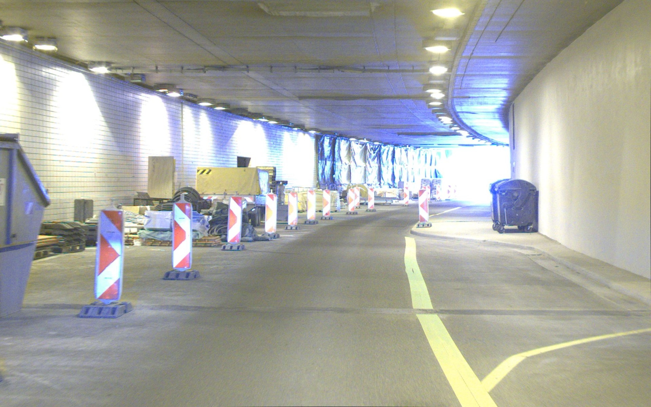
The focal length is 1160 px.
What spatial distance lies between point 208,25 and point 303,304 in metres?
8.89

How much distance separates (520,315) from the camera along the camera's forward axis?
44.5 feet

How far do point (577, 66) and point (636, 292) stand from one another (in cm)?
1026

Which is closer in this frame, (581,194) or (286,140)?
(581,194)

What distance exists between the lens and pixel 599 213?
22.2m

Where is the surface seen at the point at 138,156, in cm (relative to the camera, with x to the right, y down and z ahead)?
(-543, -124, 3408)

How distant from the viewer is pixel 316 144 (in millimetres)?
66793

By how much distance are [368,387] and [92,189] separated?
2177cm

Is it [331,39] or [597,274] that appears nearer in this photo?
[597,274]

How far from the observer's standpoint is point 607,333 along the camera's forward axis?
1205 cm

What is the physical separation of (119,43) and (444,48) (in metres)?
7.18

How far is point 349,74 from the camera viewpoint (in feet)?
106

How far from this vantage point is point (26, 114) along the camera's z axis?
24717 mm

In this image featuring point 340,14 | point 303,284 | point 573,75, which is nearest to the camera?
point 303,284

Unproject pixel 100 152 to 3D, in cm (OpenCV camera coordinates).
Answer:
(-583, -123, 3039)

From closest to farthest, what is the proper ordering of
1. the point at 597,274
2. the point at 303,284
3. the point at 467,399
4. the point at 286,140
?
1. the point at 467,399
2. the point at 303,284
3. the point at 597,274
4. the point at 286,140

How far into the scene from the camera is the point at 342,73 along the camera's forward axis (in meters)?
29.6

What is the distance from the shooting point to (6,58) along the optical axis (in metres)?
23.5

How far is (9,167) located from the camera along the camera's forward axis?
12612 mm

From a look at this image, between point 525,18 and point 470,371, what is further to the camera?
point 525,18

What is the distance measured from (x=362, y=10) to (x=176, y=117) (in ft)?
65.2

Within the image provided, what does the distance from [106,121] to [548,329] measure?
20.5 m

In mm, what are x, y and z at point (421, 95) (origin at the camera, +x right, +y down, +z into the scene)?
(3373, -3532, 39930)
